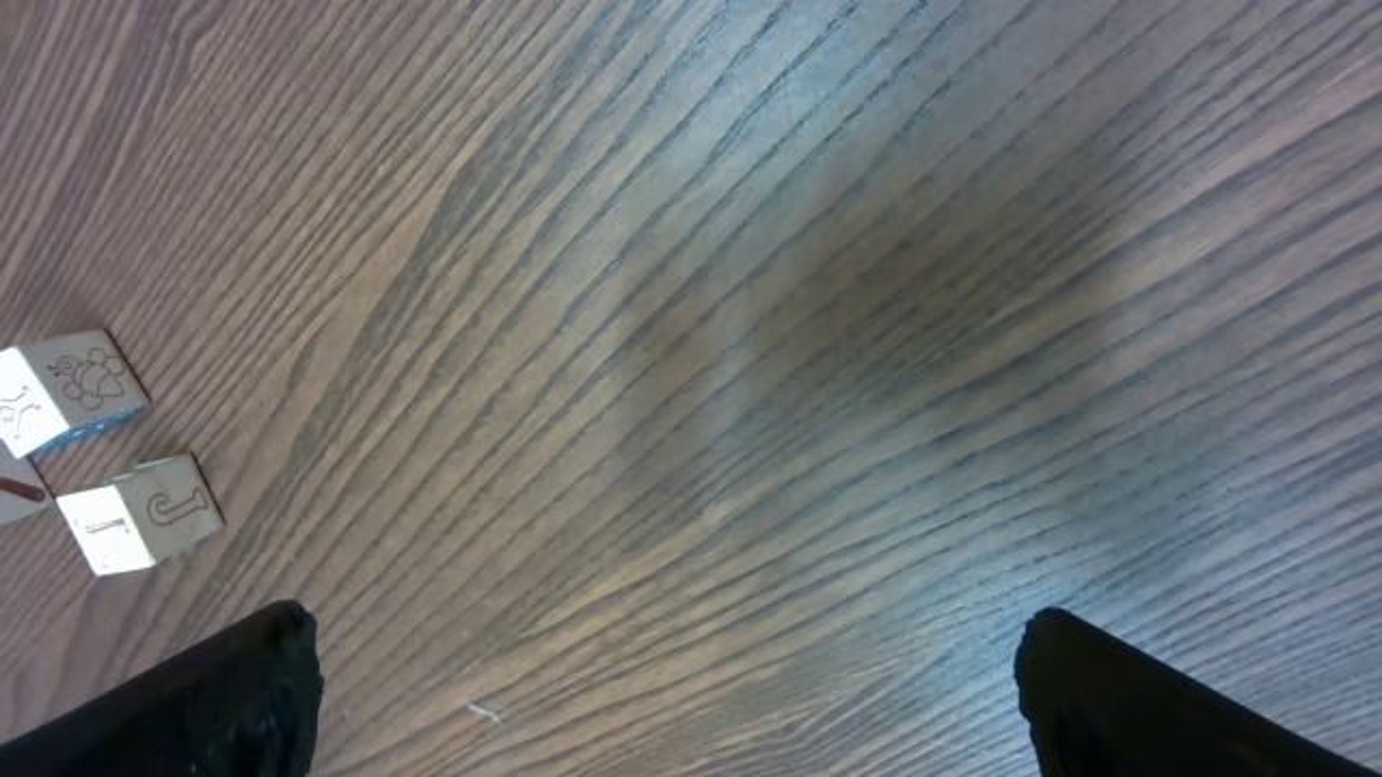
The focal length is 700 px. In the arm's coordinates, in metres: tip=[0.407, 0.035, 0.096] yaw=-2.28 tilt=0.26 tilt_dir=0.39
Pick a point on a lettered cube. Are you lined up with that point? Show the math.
Lettered cube: pixel (141, 516)
Going straight down, the gripper lands at: (774, 400)
Gap right in the picture ≈ -0.208 m
Gap up in the picture ≈ -0.053 m
Picture right, in the arm's axes = (cos(yaw), sin(yaw)) = (cos(-2.28), sin(-2.28)) = (-0.651, -0.759)
Picture up, in the arm's axes = (-sin(yaw), cos(yaw)) = (0.759, -0.651)
Move = gap right * picture right + gap up * picture up = -0.208 * (-0.651, -0.759) + (-0.053) * (0.759, -0.651) = (0.095, 0.192) m
New position = tip + move = (0.407, 0.035) + (0.095, 0.192) = (0.502, 0.227) m
Length of the move = sqrt(0.095^2 + 0.192^2) = 0.214 m
Lined up (within 0.02 m)? 0.214 >= 0.02, so no
